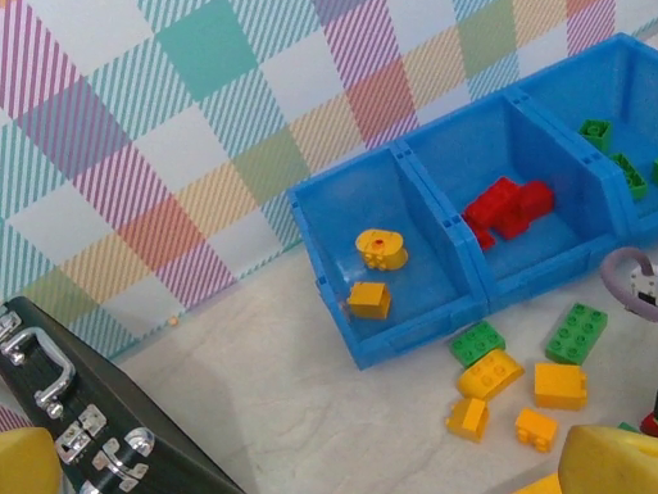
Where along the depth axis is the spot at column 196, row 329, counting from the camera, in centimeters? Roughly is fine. Maybe 71 cm.
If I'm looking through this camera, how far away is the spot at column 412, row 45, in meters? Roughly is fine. 0.67 m.
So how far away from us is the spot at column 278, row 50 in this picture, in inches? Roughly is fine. Estimated at 24 in.
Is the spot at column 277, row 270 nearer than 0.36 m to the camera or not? no
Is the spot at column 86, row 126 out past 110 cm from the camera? no
